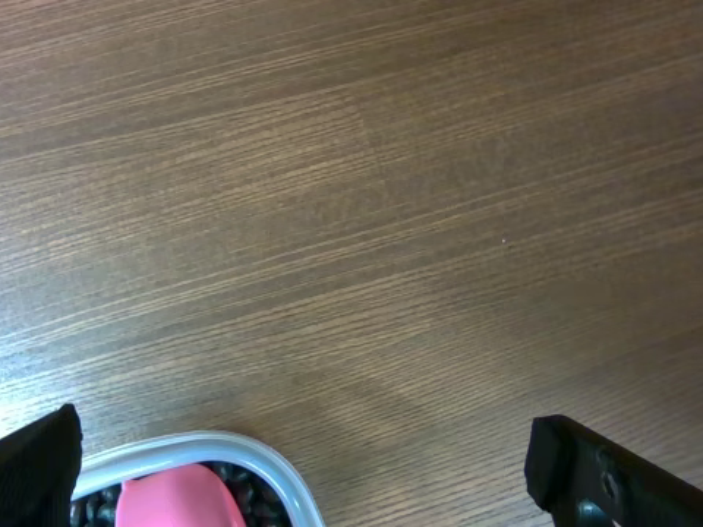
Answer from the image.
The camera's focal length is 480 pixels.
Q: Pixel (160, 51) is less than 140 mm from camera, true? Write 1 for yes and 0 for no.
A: 0
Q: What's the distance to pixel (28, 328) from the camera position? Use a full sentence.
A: The range from the camera to pixel (28, 328) is 251 mm.
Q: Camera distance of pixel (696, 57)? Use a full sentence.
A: Pixel (696, 57) sits 311 mm from the camera.
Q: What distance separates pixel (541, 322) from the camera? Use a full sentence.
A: In camera coordinates, pixel (541, 322) has a depth of 276 mm.
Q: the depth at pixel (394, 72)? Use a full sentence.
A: From the viewpoint of this photo, pixel (394, 72) is 293 mm away.
